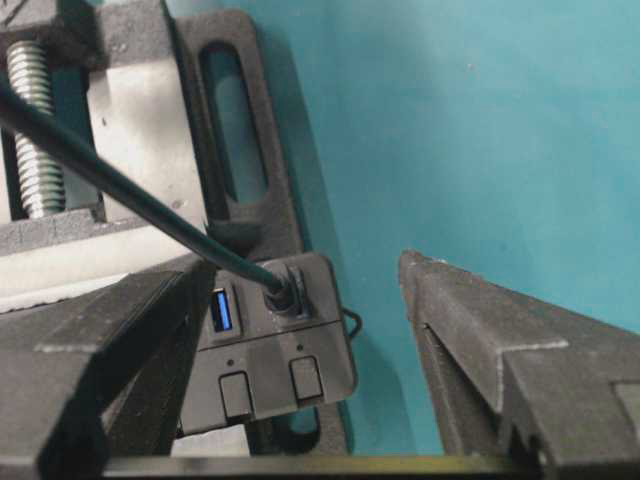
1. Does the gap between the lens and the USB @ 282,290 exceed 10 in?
No
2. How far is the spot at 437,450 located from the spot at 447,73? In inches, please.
5.9 in
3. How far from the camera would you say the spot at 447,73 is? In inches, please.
10.6 in
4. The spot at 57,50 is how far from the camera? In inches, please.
8.9 in
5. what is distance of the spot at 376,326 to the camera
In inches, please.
9.7 in
